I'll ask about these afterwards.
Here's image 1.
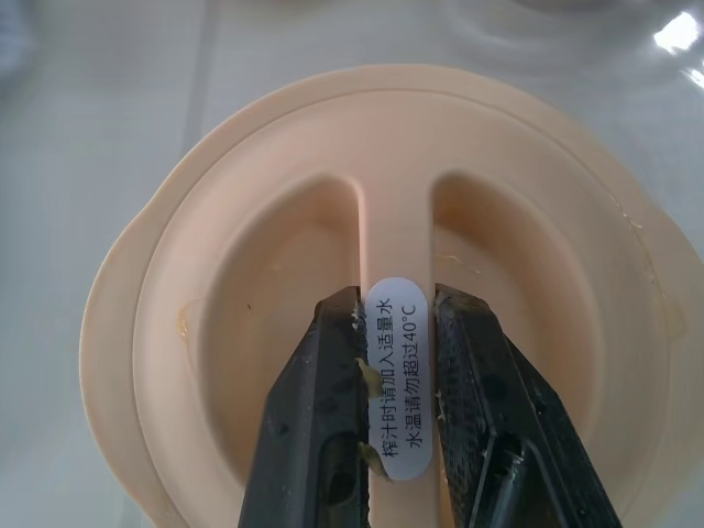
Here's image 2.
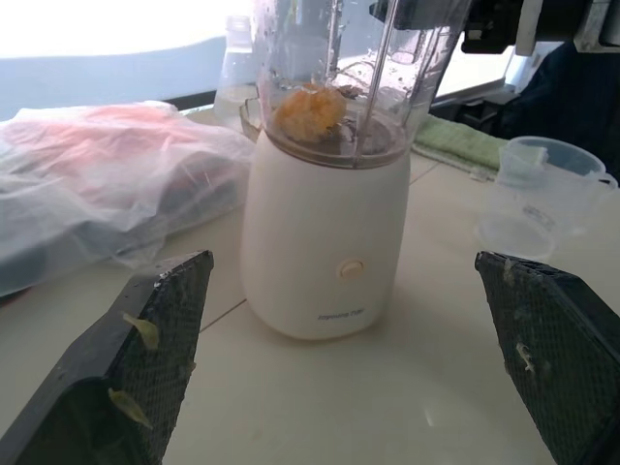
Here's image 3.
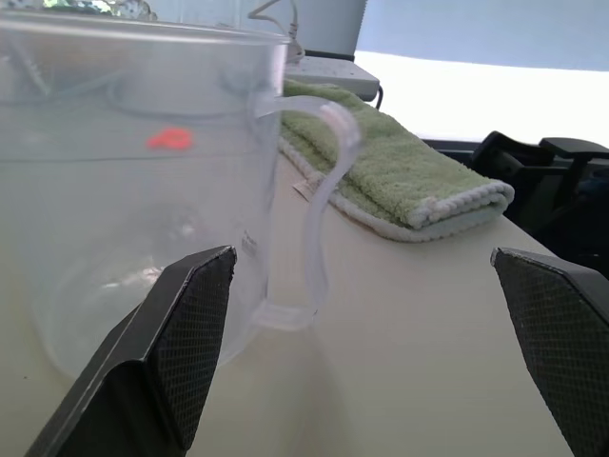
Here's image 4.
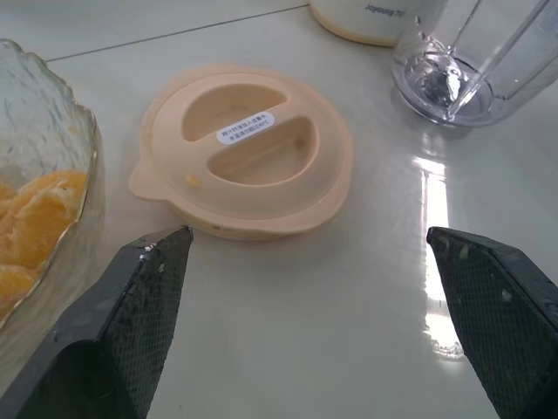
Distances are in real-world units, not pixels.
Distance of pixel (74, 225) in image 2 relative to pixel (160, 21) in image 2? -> about 55.5 centimeters
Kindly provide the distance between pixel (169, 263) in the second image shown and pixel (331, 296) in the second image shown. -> about 20.5 centimeters
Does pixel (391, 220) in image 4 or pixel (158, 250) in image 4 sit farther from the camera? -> pixel (391, 220) in image 4
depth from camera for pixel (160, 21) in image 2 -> about 69.5 centimeters
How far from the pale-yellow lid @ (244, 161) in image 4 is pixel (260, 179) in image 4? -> about 1.4 centimeters
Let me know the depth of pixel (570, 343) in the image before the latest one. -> about 7.1 centimeters
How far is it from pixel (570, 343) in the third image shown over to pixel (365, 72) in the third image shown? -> about 52.9 centimeters
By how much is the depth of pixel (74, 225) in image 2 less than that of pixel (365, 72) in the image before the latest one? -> 23.3 centimeters
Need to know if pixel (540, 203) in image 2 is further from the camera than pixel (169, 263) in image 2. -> yes
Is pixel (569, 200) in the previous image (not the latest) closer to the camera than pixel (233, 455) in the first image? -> no
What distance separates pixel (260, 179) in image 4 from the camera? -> about 20.7 centimeters
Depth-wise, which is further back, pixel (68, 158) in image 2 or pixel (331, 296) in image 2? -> pixel (68, 158) in image 2
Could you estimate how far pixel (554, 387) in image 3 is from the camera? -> about 7.6 centimeters
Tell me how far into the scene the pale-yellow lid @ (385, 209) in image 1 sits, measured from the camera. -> about 9.7 centimeters
